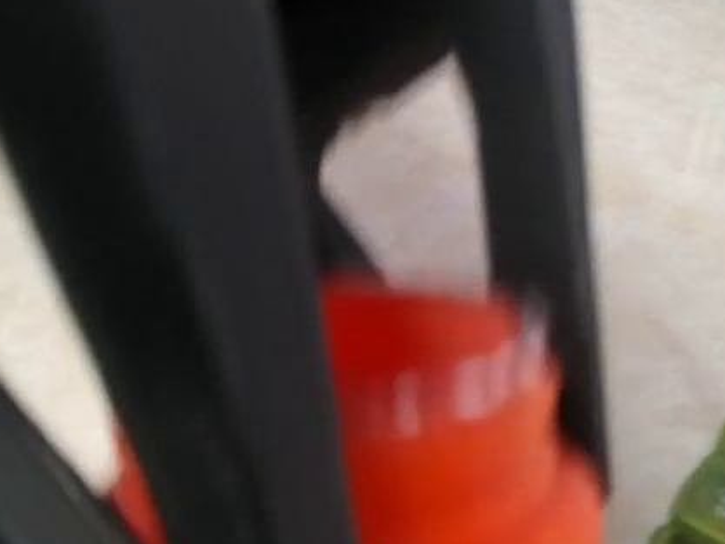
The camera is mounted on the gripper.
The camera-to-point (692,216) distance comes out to 397 mm.
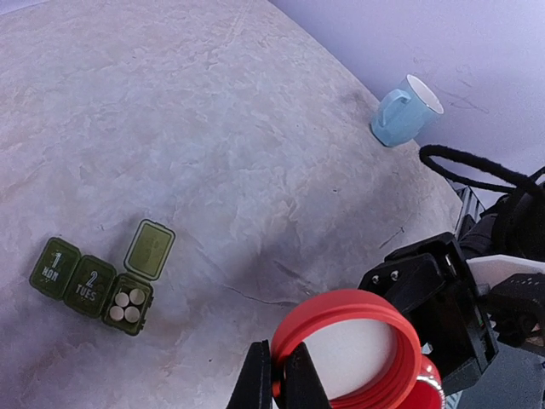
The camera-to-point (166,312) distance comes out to 214 mm.
